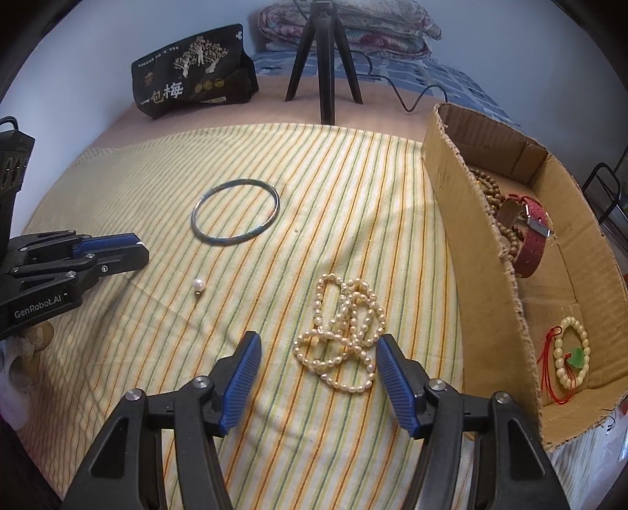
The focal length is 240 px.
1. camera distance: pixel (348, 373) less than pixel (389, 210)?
yes
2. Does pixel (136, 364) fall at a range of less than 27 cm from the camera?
yes
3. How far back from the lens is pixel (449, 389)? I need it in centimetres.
~7.0 cm
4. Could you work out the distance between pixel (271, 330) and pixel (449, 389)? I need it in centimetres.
~9.2 cm
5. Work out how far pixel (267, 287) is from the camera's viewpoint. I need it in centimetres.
~13.9 cm
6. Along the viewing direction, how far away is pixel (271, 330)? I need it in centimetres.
~12.7 cm
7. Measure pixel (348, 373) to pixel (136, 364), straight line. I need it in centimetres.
~12.9 cm
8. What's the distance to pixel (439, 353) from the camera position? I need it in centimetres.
~11.8 cm
